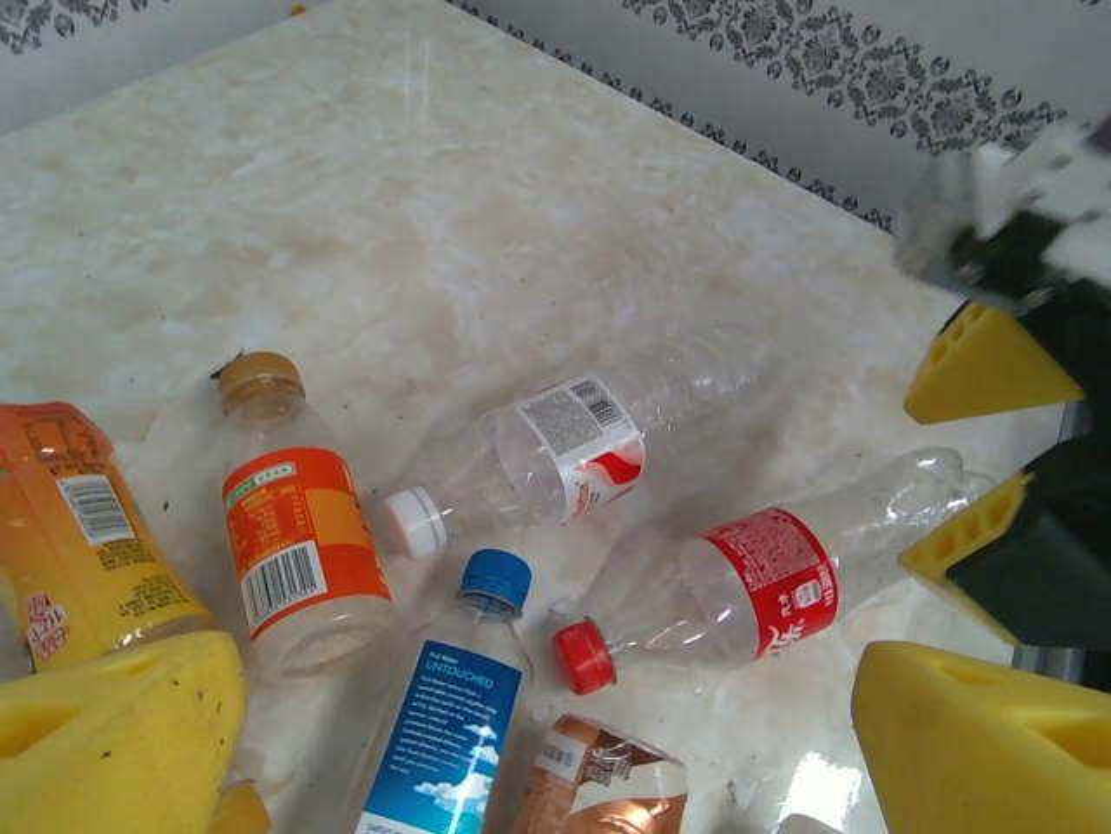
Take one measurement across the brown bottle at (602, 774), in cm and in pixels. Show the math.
True size: about 5.8 cm
Opposite edges: (530, 774), (686, 774)
Apparent size = 686 - 530 = 156 px
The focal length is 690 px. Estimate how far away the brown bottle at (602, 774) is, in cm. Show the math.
Distance from the camera = focal length * true size / apparent size = 690 * 5.8 / 156 = 25.7 cm
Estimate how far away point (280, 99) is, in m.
0.530
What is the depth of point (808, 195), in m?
0.576
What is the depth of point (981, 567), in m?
0.196
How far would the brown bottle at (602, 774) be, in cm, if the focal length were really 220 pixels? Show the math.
Distance from the camera = focal length * true size / apparent size = 220 * 5.8 / 156 = 8.2 cm
